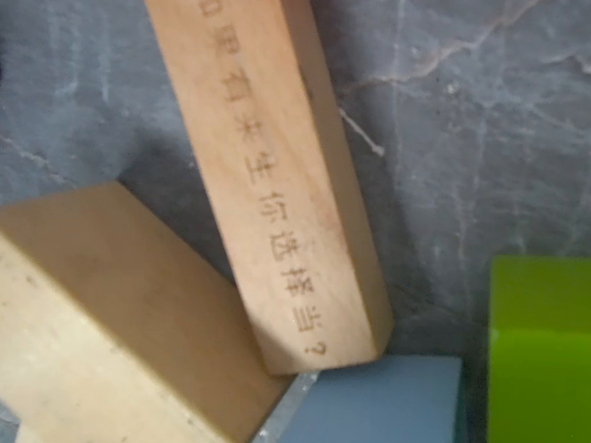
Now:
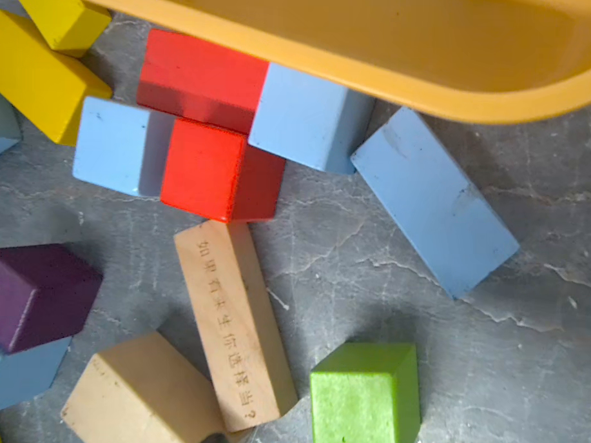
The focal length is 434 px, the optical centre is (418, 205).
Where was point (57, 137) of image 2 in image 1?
out of view
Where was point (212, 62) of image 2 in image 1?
out of view
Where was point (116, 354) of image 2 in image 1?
[30, 220]
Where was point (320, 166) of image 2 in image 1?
out of view
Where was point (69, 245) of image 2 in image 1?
out of view
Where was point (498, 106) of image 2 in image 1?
out of view
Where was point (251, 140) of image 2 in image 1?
out of view
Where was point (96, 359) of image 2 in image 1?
out of view
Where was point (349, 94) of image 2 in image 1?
out of view
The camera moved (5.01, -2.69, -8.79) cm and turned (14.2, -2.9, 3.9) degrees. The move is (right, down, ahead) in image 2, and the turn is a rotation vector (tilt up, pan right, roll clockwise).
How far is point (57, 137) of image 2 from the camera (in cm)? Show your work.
Match in image 1: out of view, so can't triangulate
Estimated depth ≈ 18.4 cm
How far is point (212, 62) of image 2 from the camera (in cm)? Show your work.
Match in image 1: out of view, so can't triangulate
Estimated depth ≈ 16.4 cm
